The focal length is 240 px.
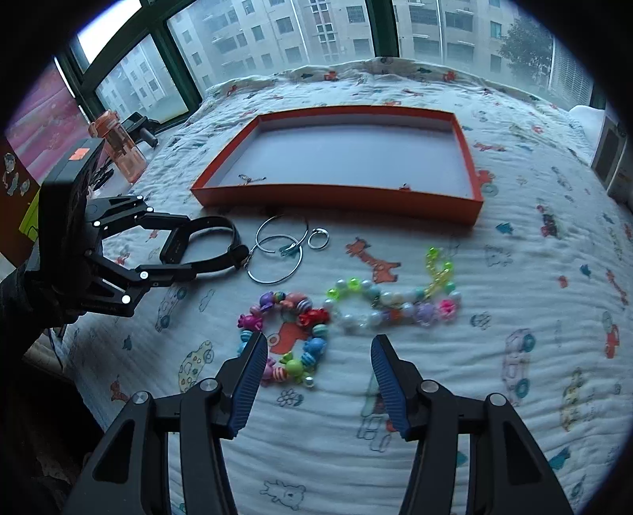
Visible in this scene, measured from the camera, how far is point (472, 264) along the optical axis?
0.160 meters

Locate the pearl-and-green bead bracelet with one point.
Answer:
(396, 305)

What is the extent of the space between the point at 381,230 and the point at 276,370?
134 mm

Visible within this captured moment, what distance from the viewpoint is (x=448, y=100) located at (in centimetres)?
31.0

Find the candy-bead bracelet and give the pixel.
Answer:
(285,337)

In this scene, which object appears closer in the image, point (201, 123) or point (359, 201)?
point (359, 201)

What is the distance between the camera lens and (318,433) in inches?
4.86

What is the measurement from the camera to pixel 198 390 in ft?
0.230

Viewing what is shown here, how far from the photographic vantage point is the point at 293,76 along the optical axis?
45.9 cm

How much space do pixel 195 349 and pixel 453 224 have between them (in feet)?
0.778

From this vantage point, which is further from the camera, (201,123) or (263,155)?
(201,123)

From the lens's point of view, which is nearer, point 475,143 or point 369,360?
point 369,360

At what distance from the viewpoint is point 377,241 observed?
18.9cm

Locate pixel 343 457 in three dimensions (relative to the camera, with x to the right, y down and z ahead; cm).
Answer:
(1.5, 10.7, 11.2)

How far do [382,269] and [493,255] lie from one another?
0.096 metres

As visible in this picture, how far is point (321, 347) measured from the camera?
0.480ft

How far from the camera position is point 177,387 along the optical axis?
0.505ft

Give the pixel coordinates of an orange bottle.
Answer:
(119, 145)

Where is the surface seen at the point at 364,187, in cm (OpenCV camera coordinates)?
(3.7, -6.8, 18.0)

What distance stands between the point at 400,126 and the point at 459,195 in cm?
15.4
